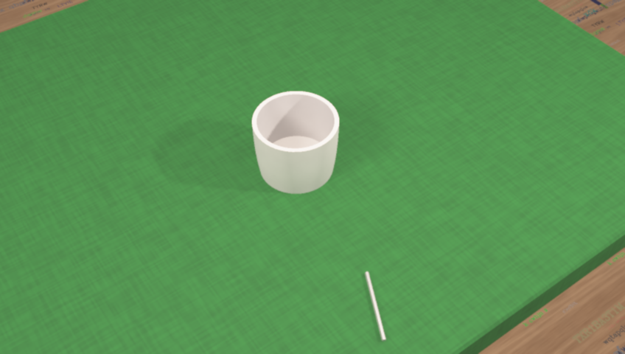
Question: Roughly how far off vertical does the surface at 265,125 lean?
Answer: 3 deg

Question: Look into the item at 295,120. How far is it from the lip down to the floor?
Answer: 4.4 centimetres

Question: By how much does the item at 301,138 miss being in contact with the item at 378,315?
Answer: 8.5 centimetres

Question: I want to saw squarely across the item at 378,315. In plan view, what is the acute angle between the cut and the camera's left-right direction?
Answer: 9 deg

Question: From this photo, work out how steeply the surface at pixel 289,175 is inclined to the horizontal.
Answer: 86 deg

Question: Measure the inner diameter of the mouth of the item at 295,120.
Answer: 5.9 centimetres

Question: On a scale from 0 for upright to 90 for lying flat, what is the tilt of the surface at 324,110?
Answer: 1 deg

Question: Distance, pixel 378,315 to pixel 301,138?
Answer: 17.3 centimetres

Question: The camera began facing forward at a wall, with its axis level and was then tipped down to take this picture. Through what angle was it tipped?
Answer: 48 deg

